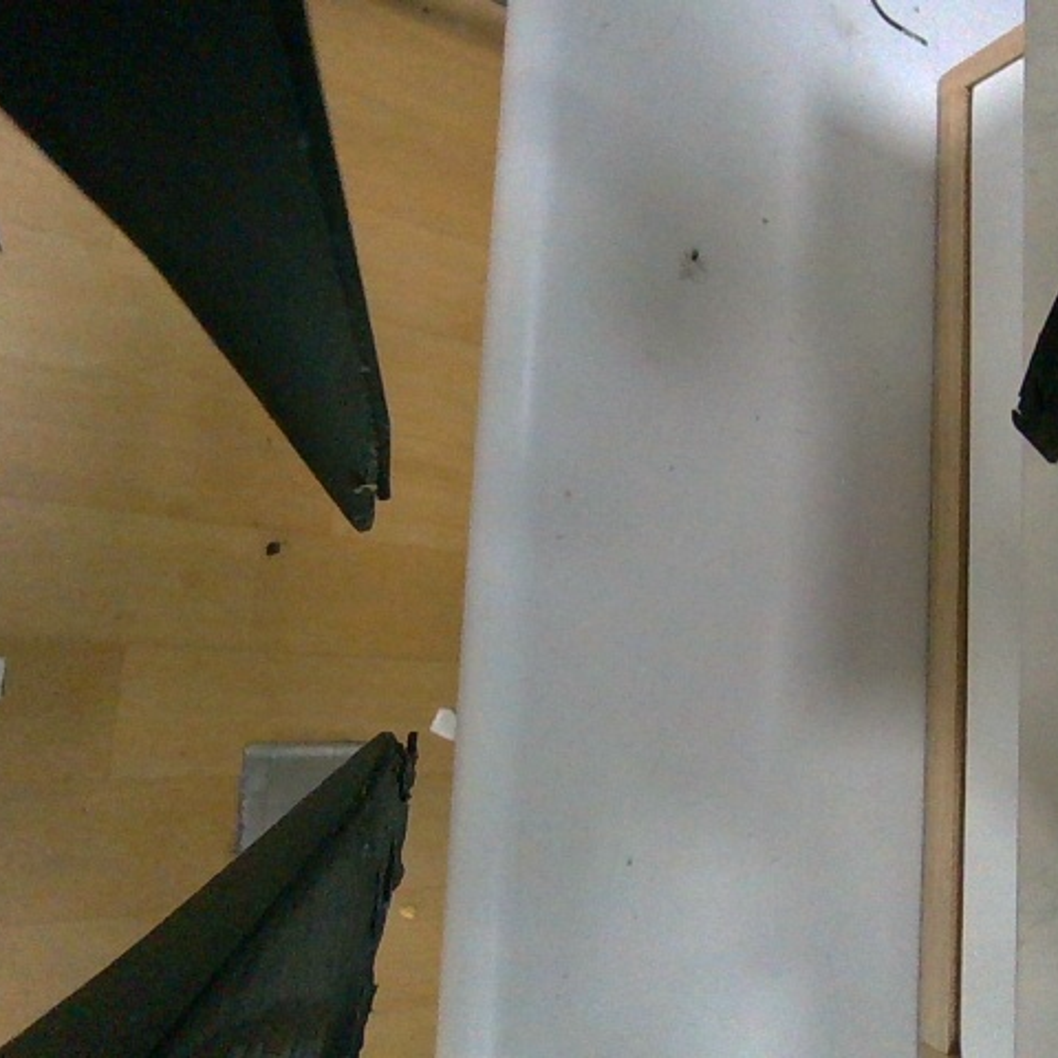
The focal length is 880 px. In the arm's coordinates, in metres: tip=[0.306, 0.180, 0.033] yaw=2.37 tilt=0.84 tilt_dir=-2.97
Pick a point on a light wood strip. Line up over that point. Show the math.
Light wood strip: at (946, 554)
Spot straight below the gripper: (147, 647)
Offset right in the picture ~ 0.184 m
Offset up in the picture ~ 0.043 m
Picture right, in the arm's axes = (cos(yaw), sin(yaw)) = (cos(2.37), sin(2.37)) = (-0.717, 0.697)
Picture up, in the arm's axes = (-sin(yaw), cos(yaw)) = (-0.697, -0.717)
Move = offset right * picture right + offset up * picture up = 0.184 * (-0.717, 0.697) + 0.043 * (-0.697, -0.717) = (-0.162, 0.097) m
New position = tip + move = (0.306, 0.180) + (-0.162, 0.097) = (0.144, 0.277) m
Distance to move = sqrt((-0.162)**2 + 0.097**2) = 0.189 m
Lined up to begin with (within 0.02 m)? 0.189 >= 0.02, so no
